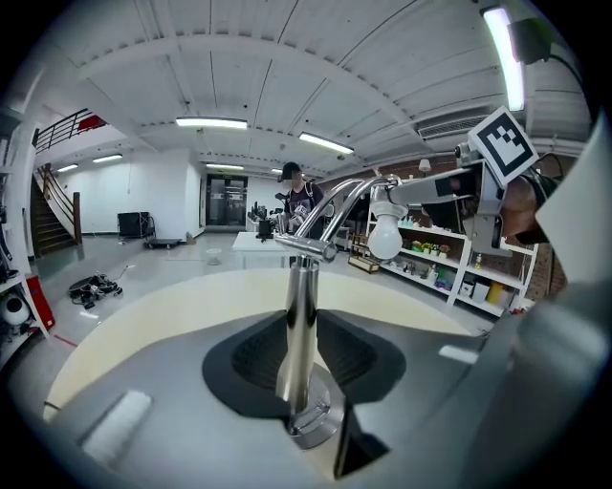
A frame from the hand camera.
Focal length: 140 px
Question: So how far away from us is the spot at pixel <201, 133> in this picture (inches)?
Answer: About 80.5 inches

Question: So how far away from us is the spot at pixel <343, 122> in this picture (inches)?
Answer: About 90.6 inches

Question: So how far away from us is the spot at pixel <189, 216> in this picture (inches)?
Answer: About 150.3 inches

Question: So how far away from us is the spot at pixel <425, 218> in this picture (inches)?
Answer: About 91.6 inches

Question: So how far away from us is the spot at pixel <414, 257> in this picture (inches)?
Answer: About 99.5 inches

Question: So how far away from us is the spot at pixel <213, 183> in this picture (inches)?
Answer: About 176.5 inches

